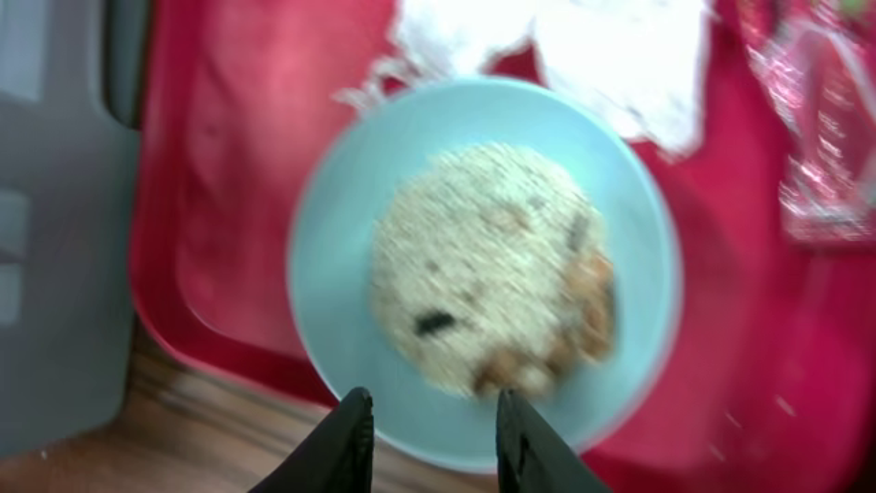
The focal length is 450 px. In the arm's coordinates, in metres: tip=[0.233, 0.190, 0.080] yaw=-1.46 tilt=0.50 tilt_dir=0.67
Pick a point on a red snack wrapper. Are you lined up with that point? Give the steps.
Red snack wrapper: pixel (808, 36)
Going straight down, the gripper lands at: (488, 338)
Error right in the picture ≈ 0.101 m
Error up in the picture ≈ 0.101 m
Picture right, in the arm's axes = (cos(yaw), sin(yaw)) = (cos(-1.46), sin(-1.46)) = (0.111, -0.994)
Picture up, in the arm's axes = (-sin(yaw), cos(yaw)) = (0.994, 0.111)
Move = error right × picture right + error up × picture up = 0.101 × (0.111, -0.994) + 0.101 × (0.994, 0.111) = (0.112, -0.089) m
Goal = tip + move = (0.233, 0.190) + (0.112, -0.089) = (0.345, 0.101) m
Distance to move = √(0.112² + (-0.089)²) = 0.143 m
Lined up (within 0.02 m)? 0.143 ≥ 0.02, so no
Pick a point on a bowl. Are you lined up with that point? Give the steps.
Bowl: pixel (452, 115)
Going straight down, the gripper lands at: (488, 338)
Error right in the picture ≈ -0.012 m
Error up in the picture ≈ 0.080 m
Picture right, in the arm's axes = (cos(yaw), sin(yaw)) = (cos(-1.46), sin(-1.46)) = (0.111, -0.994)
Picture up, in the arm's axes = (-sin(yaw), cos(yaw)) = (0.994, 0.111)
Move = error right × picture right + error up × picture up = -0.012 × (0.111, -0.994) + 0.080 × (0.994, 0.111) = (0.078, 0.021) m
Goal = tip + move = (0.233, 0.190) + (0.078, 0.021) = (0.311, 0.211) m
Distance to move = √(0.078² + 0.021²) = 0.081 m
Lined up (within 0.02 m)? 0.081 ≥ 0.02, so no
